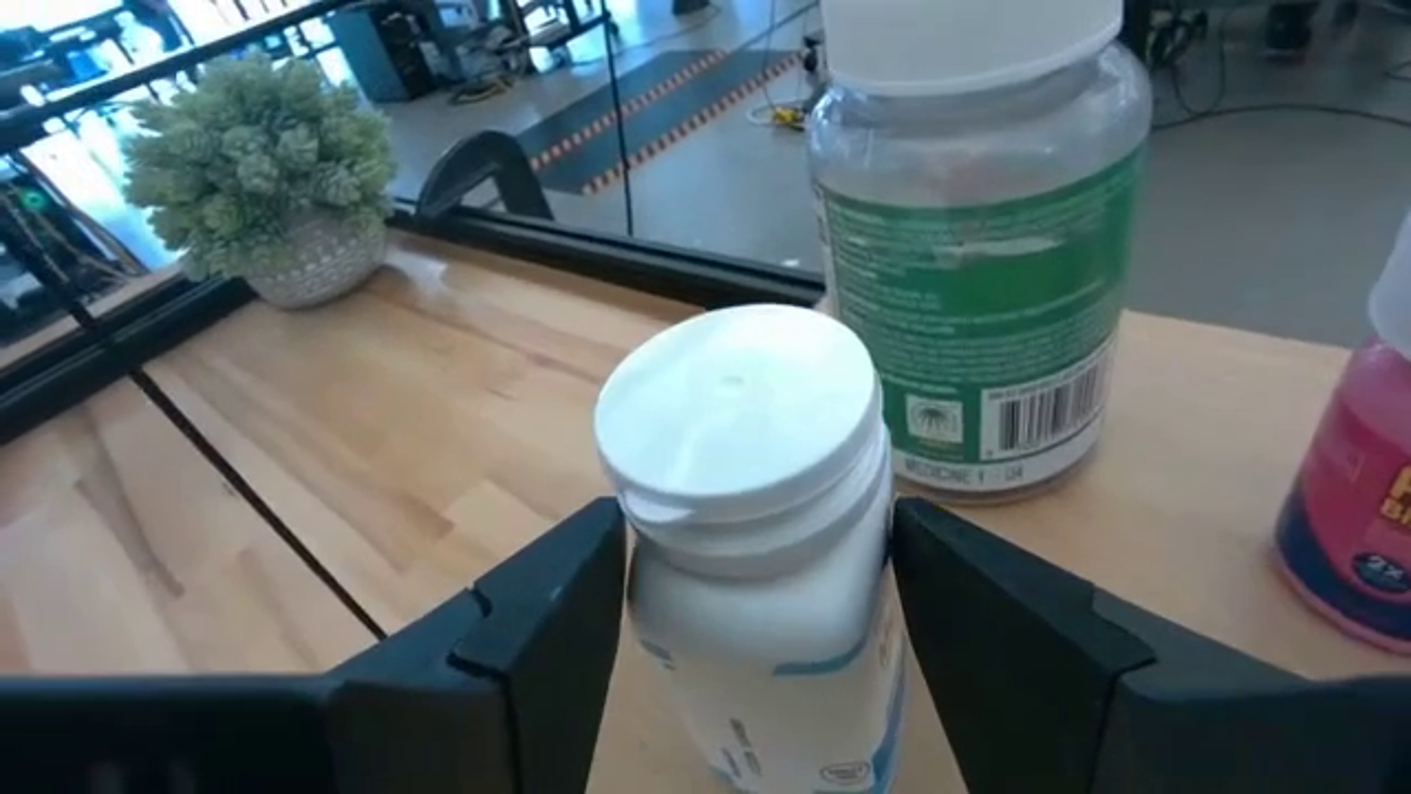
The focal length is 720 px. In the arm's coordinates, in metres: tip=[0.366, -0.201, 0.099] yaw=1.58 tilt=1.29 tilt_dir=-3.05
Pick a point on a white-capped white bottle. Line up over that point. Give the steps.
White-capped white bottle: pixel (750, 508)
Spot straight below the gripper: (768, 522)
Offset right in the image ≈ 0.001 m
Offset up in the image ≈ -0.016 m
Image right, in the arm's axes = (cos(yaw), sin(yaw)) = (cos(1.58), sin(1.58)) = (-0.009, 1.000)
Image up, in the arm's axes = (-sin(yaw), cos(yaw)) = (-1.000, -0.009)
Move = offset right × image right + offset up × image up = 0.001 × (-0.009, 1.000) + (-0.016) × (-1.000, -0.009) = (0.016, 0.001) m
Target = tip + move = (0.366, -0.201) + (0.016, 0.001) = (0.382, -0.200) m
Length of the move = √(0.016² + 0.001²) = 0.016 m
Lined up before the move (within 0.02 m)? 0.016 < 0.02, so yes
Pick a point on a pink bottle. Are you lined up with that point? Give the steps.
Pink bottle: pixel (1356, 486)
Spot straight below the gripper: (768, 522)
Offset right in the image ≈ 0.098 m
Offset up in the image ≈ 0.012 m
Image right, in the arm's axes = (cos(yaw), sin(yaw)) = (cos(1.58), sin(1.58)) = (-0.009, 1.000)
Image up, in the arm's axes = (-sin(yaw), cos(yaw)) = (-1.000, -0.009)
Move = offset right × image right + offset up × image up = 0.098 × (-0.009, 1.000) + 0.012 × (-1.000, -0.009) = (-0.013, 0.098) m
Target = tip + move = (0.366, -0.201) + (-0.013, 0.098) = (0.353, -0.103) m
Length of the move = √((-0.013)² + 0.098²) = 0.099 m
Lined up (within 0.02 m)? 0.099 ≥ 0.02, so no
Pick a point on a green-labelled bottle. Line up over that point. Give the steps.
Green-labelled bottle: pixel (984, 243)
Spot straight below the gripper: (768, 522)
Offset right in the image ≈ 0.045 m
Offset up in the image ≈ 0.042 m
Image right, in the arm's axes = (cos(yaw), sin(yaw)) = (cos(1.58), sin(1.58)) = (-0.009, 1.000)
Image up, in the arm's axes = (-sin(yaw), cos(yaw)) = (-1.000, -0.009)
Move = offset right × image right + offset up × image up = 0.045 × (-0.009, 1.000) + 0.042 × (-1.000, -0.009) = (-0.042, 0.045) m
Target = tip + move = (0.366, -0.201) + (-0.042, 0.045) = (0.324, -0.156) m
Length of the move = √((-0.042)² + 0.045²) = 0.062 m
Lined up before the move (within 0.02 m)? 0.062 ≥ 0.02, so no
